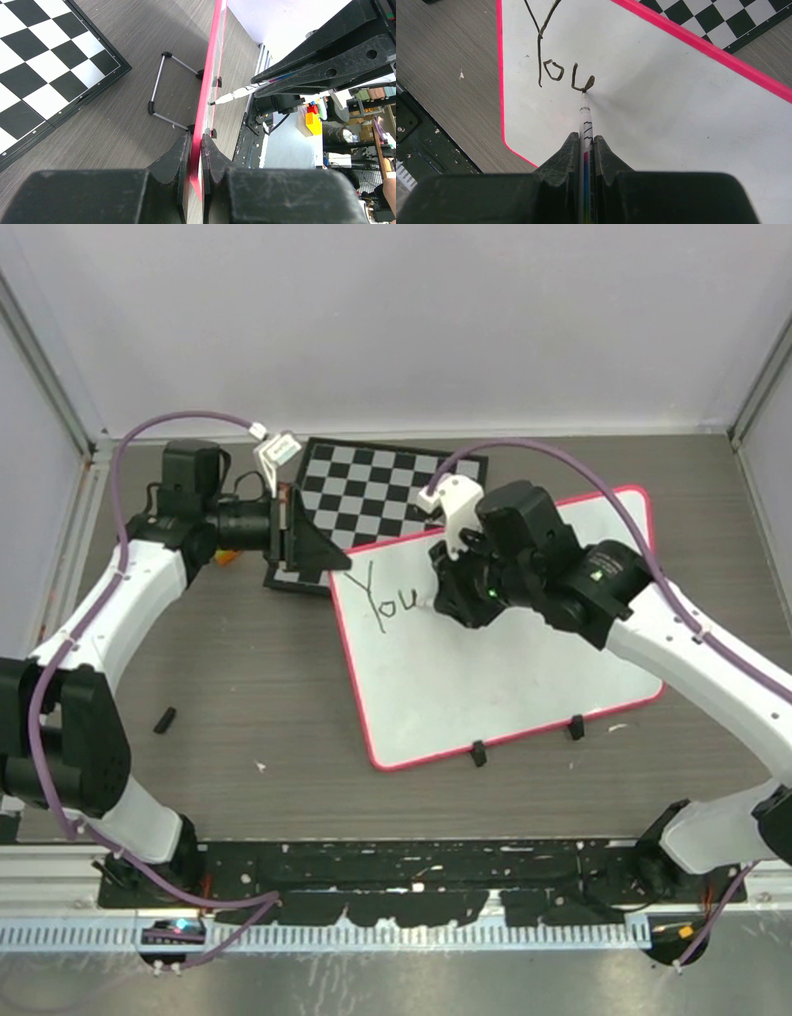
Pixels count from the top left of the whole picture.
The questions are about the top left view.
### So if I just push forward from here, do I pass within 2.8 cm of the marker @ (238, 93)? Answer yes or no.
no

### Given the gripper's current pointing direction, how far ahead of the fingertips is the marker @ (238, 93)? Tell me briefly.
The gripper's remaining advance to be level with the marker @ (238, 93) is 8.3 cm.

